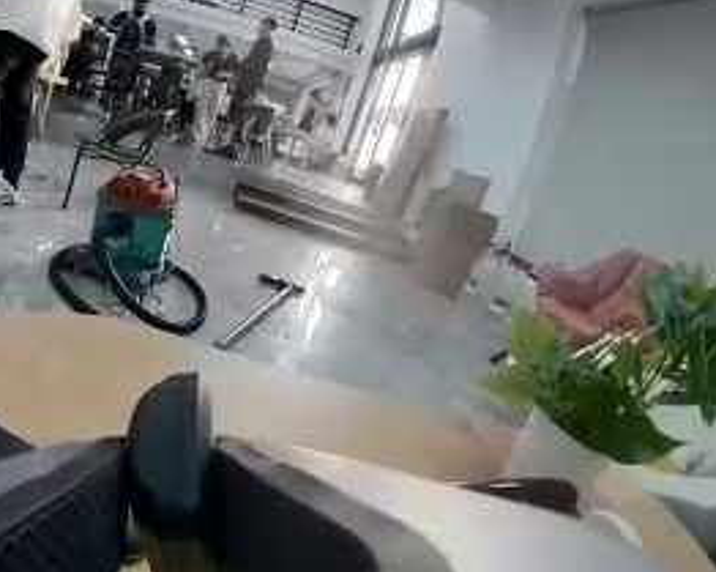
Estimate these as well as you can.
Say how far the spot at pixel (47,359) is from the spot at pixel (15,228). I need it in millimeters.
About 1546 millimeters.
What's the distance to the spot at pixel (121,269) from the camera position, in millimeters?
Looks like 1286 millimeters.
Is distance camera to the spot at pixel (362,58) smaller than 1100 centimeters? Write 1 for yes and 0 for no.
1
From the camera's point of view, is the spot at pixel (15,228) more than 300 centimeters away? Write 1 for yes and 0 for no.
0
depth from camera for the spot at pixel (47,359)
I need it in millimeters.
I'd say 297 millimeters.
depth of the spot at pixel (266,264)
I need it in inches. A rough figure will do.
It's about 93 inches away.
